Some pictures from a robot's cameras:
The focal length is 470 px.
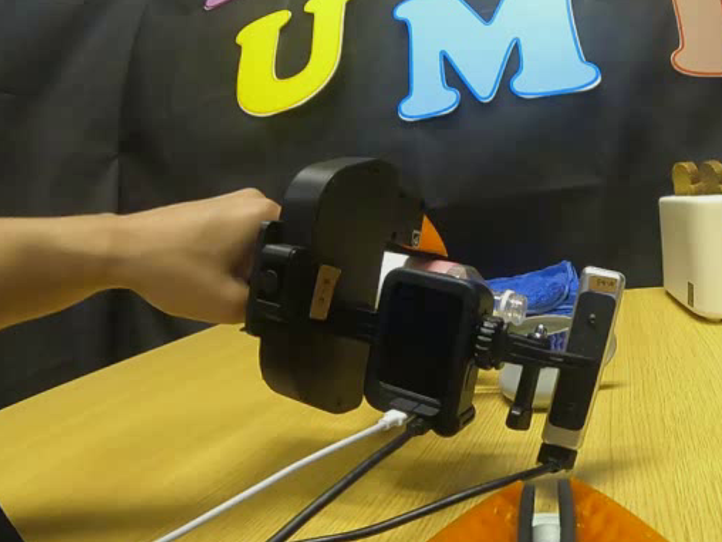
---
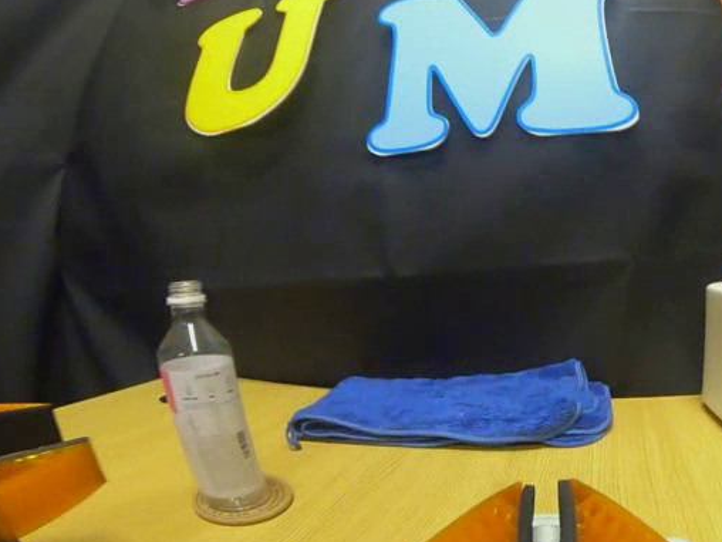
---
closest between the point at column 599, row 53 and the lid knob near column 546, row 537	The lid knob near column 546, row 537.
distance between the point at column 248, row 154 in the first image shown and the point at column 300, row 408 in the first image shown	26.3in.
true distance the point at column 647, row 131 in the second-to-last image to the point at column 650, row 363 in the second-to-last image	18.3in.
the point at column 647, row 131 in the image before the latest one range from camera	22.7in.
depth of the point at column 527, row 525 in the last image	3.8in.
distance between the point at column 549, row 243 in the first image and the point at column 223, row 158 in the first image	27.5in.
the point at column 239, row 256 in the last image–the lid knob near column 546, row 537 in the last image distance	25.8in.
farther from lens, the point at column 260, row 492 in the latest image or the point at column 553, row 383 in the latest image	The point at column 553, row 383 in the latest image.
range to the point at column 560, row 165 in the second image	19.1in.
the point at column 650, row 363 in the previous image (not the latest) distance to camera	13.2in.
